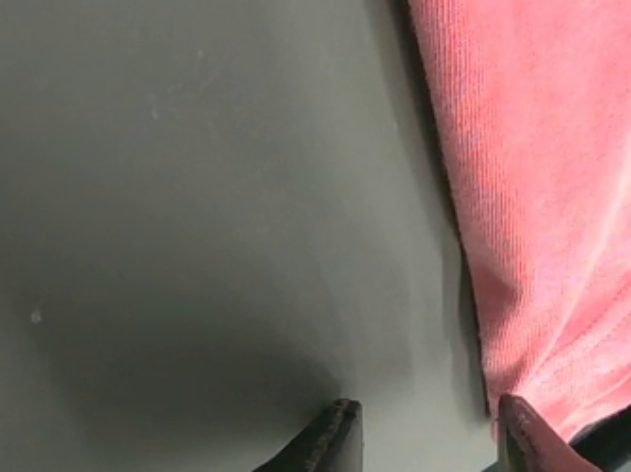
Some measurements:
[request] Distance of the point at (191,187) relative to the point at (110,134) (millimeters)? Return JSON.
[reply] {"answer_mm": 14}
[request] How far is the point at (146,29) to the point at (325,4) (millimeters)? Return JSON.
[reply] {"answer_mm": 27}
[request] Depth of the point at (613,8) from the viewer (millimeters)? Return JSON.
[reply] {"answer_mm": 137}
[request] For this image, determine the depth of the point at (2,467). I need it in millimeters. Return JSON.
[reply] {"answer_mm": 113}
